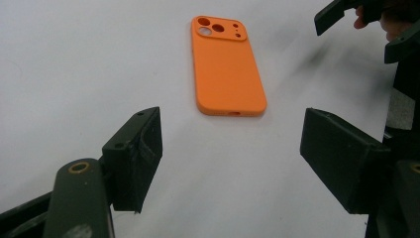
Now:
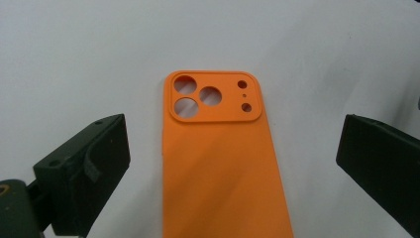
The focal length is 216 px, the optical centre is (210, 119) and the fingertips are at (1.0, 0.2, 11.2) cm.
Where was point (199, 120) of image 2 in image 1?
[213, 36]
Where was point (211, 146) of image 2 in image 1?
[219, 48]
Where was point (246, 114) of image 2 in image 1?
[238, 37]
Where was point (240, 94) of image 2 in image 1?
[234, 29]
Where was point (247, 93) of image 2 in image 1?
[238, 29]
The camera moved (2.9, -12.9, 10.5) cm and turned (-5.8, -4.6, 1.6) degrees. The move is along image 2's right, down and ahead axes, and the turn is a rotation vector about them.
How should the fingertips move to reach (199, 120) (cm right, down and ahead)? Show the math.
Same point in image 1: (213, 36)
Lens distortion: small
With the camera's turn undone = (213, 36) rotated by (5.8, 4.6, -1.6) degrees = (228, 9)
Parallax in y = 9 − 120 = -111 px
Pixels from centre = 9 − 119 = -110 px
Depth = (focal length × move down − pixels from centre × move ahead) / parallax = (216 × (-12.9) − (-110) × 10.5) / (-111) = (-2786.4 − (-1155)) / (-111) = -1631.4 / (-111) = 14.7 cm
Right of the camera = (x − centre x) × depth / focal length = (199 − 210) × 14.7 / 216 = -0.7 cm
Down from the camera = (y − centre y) × depth / focal length = (120 − 119) × 14.7 / 216 = 0.1 cm
From the fingertips = (right, down, depth) − fingertips = (-0.7, 0.1, 14.7) − (1.0, 0.2, 11.2) = (-1.7, -0.1, 3.5) cm
If I closed now, would that point be between the fingertips? no
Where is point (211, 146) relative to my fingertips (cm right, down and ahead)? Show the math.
Same point in image 1: (219, 48)
Lens distortion: small
With the camera's turn undone = (219, 48) rotated by (5.8, 4.6, -1.6) degrees = (235, 22)
Parallax in y = 22 − 146 = -124 px
Pixels from centre = 22 − 119 = -97 px
Depth = (focal length × move down − pixels from centre × move ahead) / parallax = (216 × (-12.9) − (-97) × 10.5) / (-124) = (-2786.4 − (-1018.5)) / (-124) = -1767.9 / (-124) = 14.3 cm
Right of the camera = (x − centre x) × depth / focal length = (211 − 210) × 14.3 / 216 = 0.1 cm
Down from the camera = (y − centre y) × depth / focal length = (146 − 119) × 14.3 / 216 = 1.8 cm
From the fingertips = (right, down, depth) − fingertips = (0.1, 1.8, 14.3) − (1.0, 0.2, 11.2) = (-0.9, 1.6, 3.1) cm
If I closed now, would that point be between the fingertips? no
